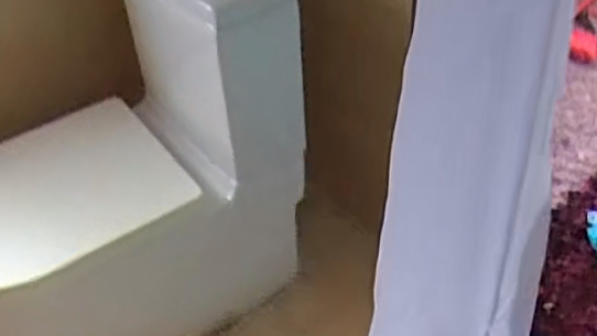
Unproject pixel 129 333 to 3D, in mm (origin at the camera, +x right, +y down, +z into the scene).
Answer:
(-330, 322, 1549)

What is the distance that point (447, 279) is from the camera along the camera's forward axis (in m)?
0.357

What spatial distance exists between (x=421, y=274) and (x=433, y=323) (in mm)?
29

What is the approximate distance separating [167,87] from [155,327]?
47.6 centimetres

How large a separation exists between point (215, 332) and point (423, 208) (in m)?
1.347

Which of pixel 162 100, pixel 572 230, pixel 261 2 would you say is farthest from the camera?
pixel 572 230

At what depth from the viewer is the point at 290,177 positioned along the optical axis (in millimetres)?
1593

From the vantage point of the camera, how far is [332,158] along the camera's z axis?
162.9 cm

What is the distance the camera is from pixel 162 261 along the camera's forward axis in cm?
146.0

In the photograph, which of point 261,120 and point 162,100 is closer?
point 261,120

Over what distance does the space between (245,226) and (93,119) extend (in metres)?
0.384

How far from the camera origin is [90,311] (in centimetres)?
146.3

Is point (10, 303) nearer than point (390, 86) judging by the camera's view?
Yes

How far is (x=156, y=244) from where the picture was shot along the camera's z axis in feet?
4.678

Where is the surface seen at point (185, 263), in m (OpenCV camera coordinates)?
(-0.214, 0.181, 1.499)

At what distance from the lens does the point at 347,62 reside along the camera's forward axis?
1.493 m

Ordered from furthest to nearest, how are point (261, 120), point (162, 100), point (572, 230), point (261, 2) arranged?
point (572, 230) > point (162, 100) > point (261, 120) > point (261, 2)

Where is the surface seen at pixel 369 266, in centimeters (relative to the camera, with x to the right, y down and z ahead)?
(15.6, 21.4, 171.9)

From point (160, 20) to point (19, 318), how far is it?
0.587 metres

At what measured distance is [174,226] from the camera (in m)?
1.423

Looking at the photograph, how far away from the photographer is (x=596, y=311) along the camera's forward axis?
5.456 feet

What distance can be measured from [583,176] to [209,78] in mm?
1088
